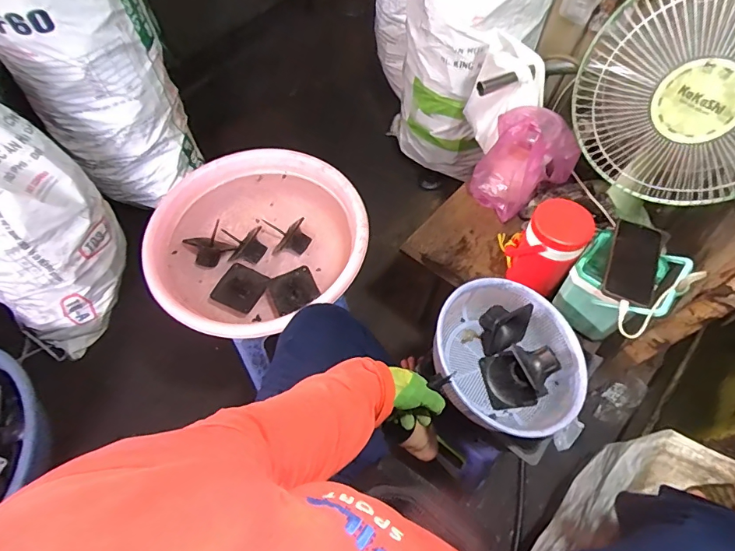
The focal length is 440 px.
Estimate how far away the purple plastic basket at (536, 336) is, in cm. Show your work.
Endpoints: (508, 279), (508, 435)
Physical size ≈ 26.6 cm
Apparent size = 435 - 279 = 156 px
Depth = focal length · physical size / apparent size = 440 · 26.6 / 156 = 75.0 cm
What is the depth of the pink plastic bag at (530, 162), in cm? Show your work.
Endpoints: (469, 191), (567, 124)
Physical size ≈ 25.5 cm
Apparent size = √((567 - 469)² + (191 - 124)²) = 119 px
Depth = focal length · physical size / apparent size = 440 · 25.5 / 119 = 94.3 cm
